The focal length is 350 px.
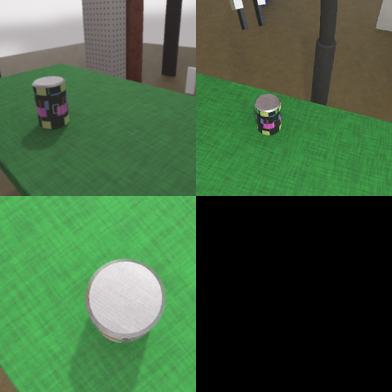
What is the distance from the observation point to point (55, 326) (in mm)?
429

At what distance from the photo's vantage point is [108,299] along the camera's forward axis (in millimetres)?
320

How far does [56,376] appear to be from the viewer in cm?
41.9

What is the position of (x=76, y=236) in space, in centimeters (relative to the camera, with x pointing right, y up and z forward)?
(-2.7, 7.3, 44.7)

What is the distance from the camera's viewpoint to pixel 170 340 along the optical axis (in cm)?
41.9

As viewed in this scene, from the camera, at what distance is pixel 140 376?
41.4cm

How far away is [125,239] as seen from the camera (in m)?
0.443

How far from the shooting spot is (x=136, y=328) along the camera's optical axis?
1.031 ft

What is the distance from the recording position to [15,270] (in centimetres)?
44.3

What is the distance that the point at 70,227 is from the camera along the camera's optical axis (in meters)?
0.450

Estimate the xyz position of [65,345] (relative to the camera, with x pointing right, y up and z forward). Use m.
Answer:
(-0.038, -0.061, 0.425)
